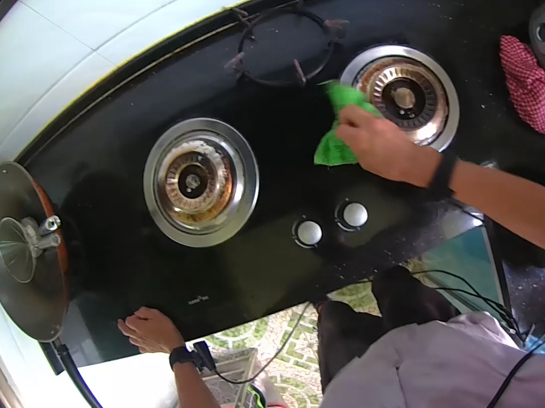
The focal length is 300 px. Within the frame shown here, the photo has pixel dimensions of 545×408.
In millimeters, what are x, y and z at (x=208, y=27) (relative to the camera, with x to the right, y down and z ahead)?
(-148, -348, 524)

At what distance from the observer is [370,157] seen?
381 millimetres

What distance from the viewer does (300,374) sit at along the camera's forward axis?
4.341 ft

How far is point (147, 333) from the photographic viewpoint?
534mm

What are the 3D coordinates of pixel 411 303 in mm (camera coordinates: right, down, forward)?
(278, 209, 549)

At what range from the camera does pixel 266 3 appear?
500mm

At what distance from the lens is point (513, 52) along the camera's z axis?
0.421m

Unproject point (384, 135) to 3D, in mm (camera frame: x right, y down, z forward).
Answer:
(145, -92, 371)

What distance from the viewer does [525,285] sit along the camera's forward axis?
469 mm

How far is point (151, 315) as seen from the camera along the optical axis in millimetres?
547

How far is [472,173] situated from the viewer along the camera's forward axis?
1.024 ft

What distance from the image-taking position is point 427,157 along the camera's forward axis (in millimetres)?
349
